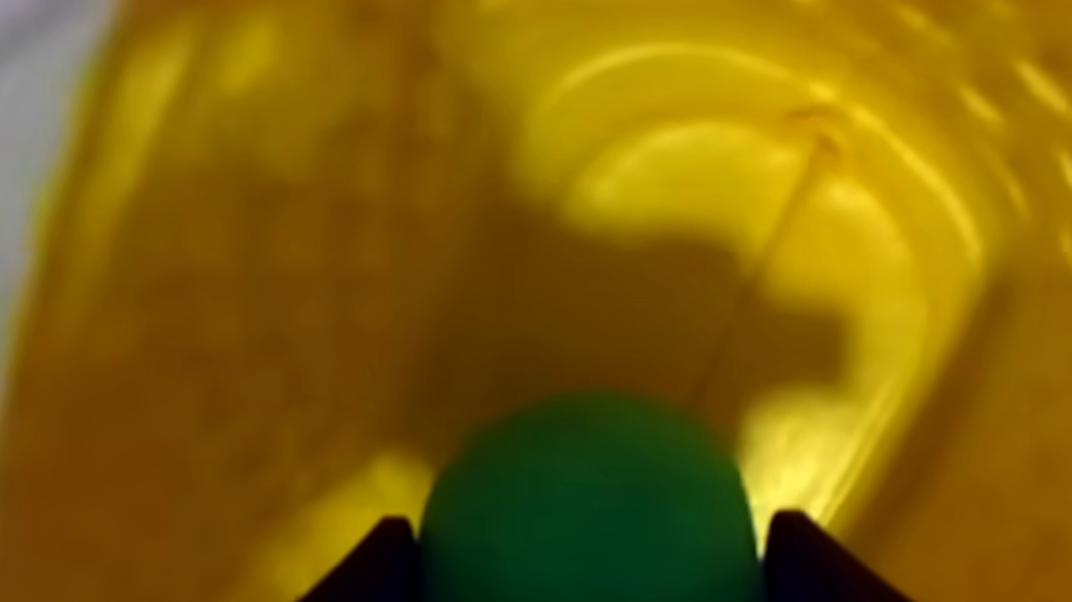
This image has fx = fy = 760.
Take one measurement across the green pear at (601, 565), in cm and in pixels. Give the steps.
Real size: about 5.6 cm
Endpoints: (423, 565), (758, 565)
Apparent size = 758 - 423 = 335 px
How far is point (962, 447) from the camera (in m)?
0.167
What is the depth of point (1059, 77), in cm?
11.4
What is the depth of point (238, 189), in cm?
11.7
